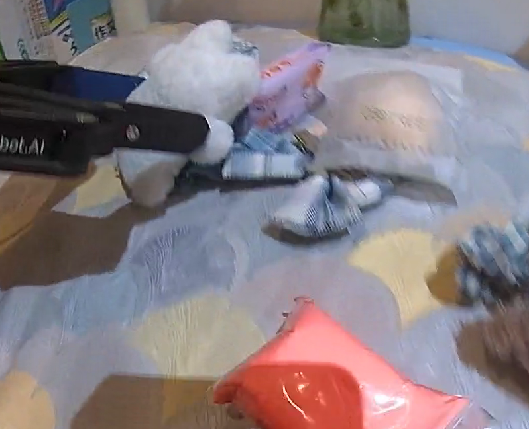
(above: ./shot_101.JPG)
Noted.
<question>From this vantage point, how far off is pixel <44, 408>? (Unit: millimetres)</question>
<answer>About 137 mm.</answer>
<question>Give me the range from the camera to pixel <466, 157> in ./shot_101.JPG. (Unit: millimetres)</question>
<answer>About 209 mm.</answer>
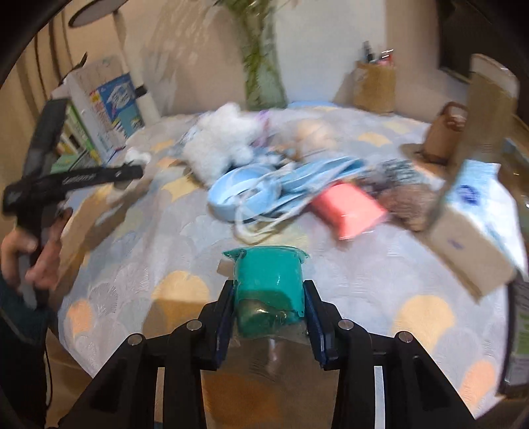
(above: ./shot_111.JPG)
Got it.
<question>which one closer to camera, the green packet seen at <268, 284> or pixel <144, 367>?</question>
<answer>Pixel <144, 367>.</answer>
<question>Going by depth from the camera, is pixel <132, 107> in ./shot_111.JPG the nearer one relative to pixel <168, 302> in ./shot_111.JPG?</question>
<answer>No.</answer>
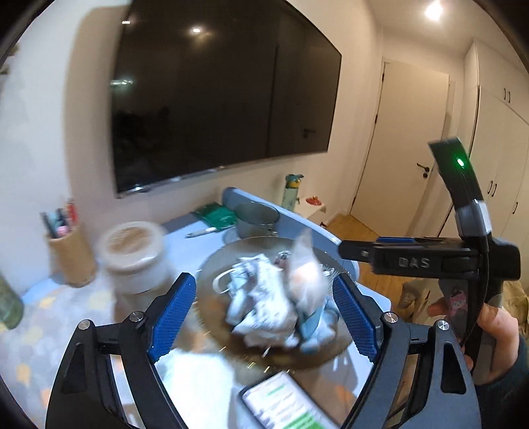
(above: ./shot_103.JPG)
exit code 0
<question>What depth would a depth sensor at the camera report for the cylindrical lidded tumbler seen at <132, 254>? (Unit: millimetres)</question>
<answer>About 138 mm.</answer>
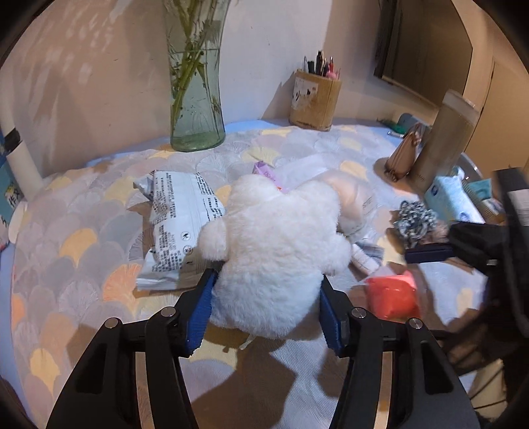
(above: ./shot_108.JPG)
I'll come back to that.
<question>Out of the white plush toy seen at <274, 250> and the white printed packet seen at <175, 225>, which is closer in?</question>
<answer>The white plush toy.</answer>
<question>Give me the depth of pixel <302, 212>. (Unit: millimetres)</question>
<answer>About 98 mm.</answer>
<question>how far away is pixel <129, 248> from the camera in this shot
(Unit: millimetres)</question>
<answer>About 162 mm.</answer>
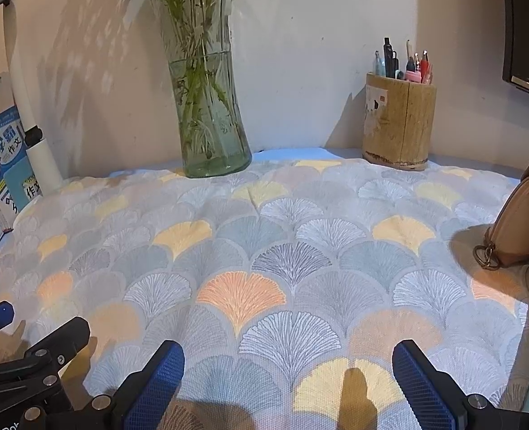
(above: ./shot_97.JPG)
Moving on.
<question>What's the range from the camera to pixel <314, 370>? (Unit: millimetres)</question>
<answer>About 129 mm.</answer>
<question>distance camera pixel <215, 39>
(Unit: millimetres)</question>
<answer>About 279 mm.</answer>
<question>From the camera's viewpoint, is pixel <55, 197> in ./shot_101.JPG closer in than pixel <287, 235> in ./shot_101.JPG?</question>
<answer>No.</answer>
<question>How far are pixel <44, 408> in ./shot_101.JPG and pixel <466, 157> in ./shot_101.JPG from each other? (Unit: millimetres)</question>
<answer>About 240 mm.</answer>
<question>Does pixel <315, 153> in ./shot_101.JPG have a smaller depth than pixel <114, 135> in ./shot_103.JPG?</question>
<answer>Yes.</answer>
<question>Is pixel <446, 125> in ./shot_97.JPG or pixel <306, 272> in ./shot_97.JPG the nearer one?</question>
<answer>Pixel <306, 272> in ./shot_97.JPG.</answer>
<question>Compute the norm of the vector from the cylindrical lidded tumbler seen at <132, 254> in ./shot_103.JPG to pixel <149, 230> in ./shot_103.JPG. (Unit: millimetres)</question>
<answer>About 32 mm.</answer>
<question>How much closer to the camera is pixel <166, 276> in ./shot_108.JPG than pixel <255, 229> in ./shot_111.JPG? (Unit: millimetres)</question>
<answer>56 mm.</answer>
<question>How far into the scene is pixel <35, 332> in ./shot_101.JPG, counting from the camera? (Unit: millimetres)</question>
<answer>About 167 mm.</answer>
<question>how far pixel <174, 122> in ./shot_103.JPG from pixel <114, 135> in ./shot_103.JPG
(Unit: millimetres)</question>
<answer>About 121 mm.</answer>
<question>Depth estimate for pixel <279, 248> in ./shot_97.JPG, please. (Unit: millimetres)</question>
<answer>About 213 mm.</answer>
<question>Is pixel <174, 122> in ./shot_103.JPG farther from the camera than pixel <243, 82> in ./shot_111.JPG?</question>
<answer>No.</answer>
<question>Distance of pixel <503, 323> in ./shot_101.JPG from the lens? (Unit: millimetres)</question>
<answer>About 106 mm.</answer>
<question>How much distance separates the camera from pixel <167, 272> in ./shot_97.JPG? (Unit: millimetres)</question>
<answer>About 205 mm.</answer>
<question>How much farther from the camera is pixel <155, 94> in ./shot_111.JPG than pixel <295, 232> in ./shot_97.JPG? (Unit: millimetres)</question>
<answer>202 mm.</answer>
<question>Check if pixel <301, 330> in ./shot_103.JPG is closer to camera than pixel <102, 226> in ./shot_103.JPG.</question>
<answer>Yes.</answer>
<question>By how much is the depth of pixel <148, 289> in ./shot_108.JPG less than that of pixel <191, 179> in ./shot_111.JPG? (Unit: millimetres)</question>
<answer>120 mm.</answer>
